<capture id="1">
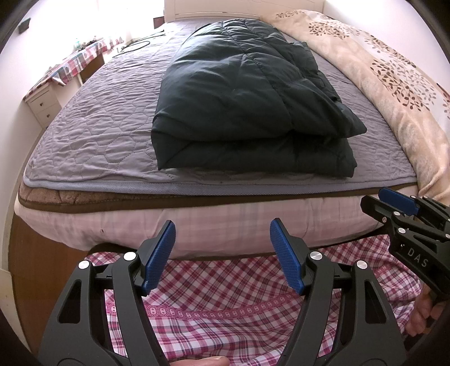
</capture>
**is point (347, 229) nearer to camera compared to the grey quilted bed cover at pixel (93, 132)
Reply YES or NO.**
YES

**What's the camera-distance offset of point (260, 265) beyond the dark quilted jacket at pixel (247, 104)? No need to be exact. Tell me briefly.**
4 inches behind.

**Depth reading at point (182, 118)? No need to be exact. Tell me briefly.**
6 inches, roughly.

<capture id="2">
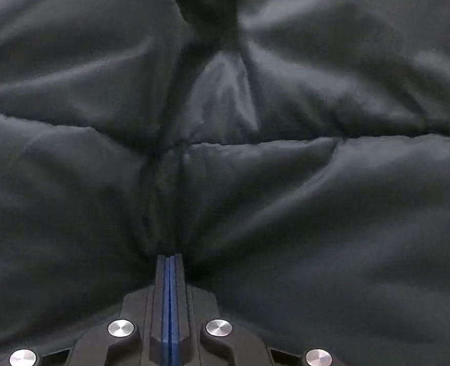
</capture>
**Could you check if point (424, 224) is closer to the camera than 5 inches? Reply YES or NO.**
YES

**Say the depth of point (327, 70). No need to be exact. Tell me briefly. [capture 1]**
19 inches or so.

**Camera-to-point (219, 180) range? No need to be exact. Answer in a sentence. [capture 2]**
I'd say 4 inches.

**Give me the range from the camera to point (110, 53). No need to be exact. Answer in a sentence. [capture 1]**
The depth is 49 inches.

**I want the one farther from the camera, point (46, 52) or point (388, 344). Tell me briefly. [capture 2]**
Point (46, 52), by depth.

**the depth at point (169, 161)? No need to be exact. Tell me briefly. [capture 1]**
Around 7 inches.

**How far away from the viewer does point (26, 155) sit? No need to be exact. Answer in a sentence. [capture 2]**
That's 4 inches.

